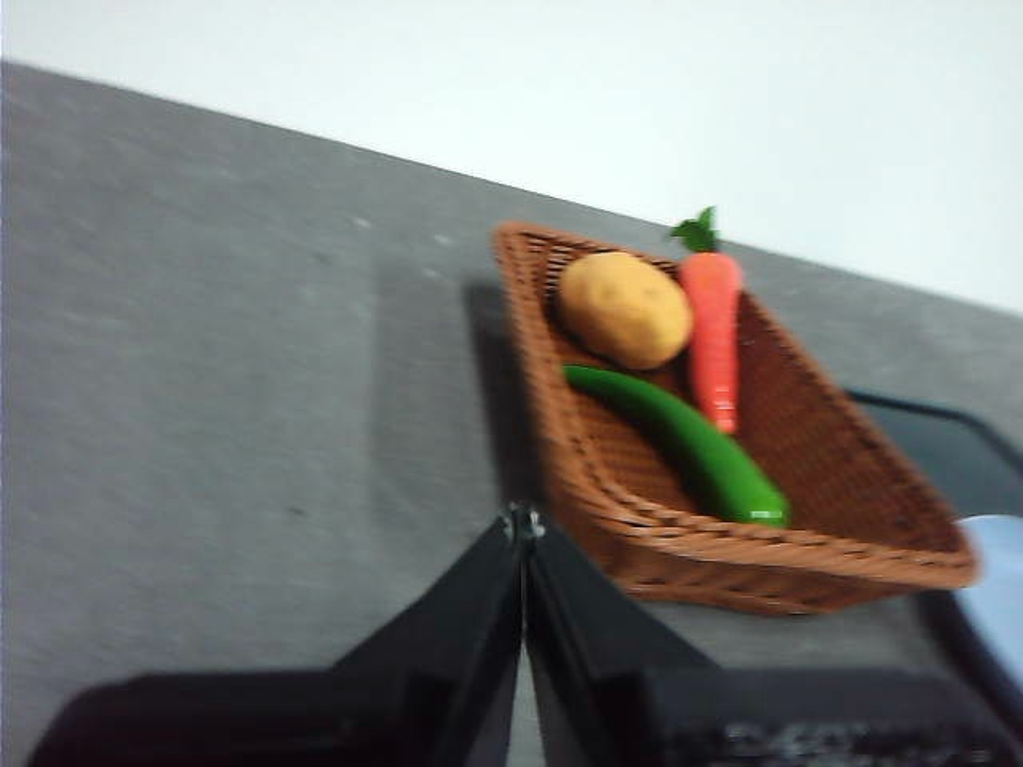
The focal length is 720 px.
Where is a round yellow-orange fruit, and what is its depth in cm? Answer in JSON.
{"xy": [624, 309], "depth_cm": 43.3}
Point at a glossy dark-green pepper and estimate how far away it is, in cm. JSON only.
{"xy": [680, 443], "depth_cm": 36.9}
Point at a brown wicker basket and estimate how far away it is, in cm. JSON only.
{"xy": [895, 552], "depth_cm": 28.8}
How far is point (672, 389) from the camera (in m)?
0.460
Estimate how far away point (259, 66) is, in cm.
67.2
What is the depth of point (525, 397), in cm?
42.4
